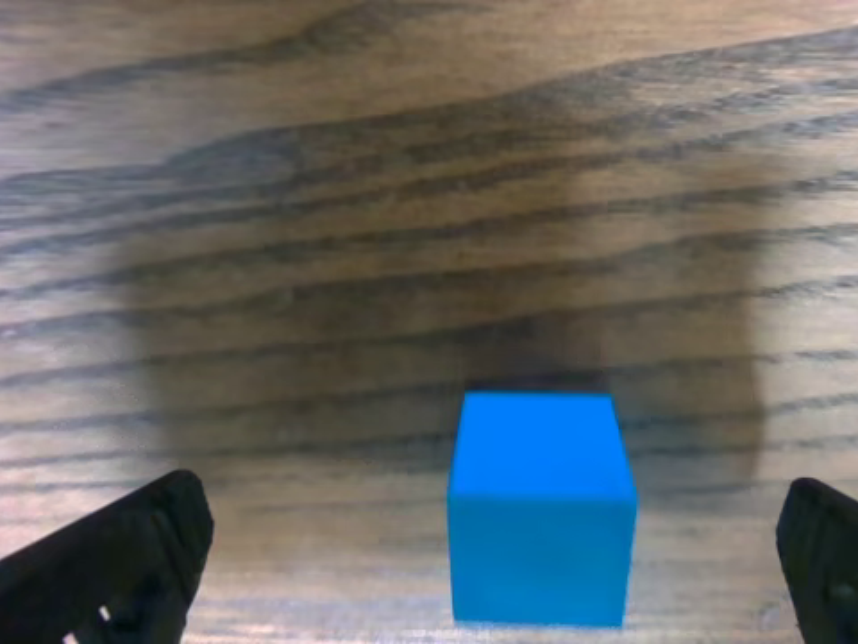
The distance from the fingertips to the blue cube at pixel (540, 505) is 0.023 m.
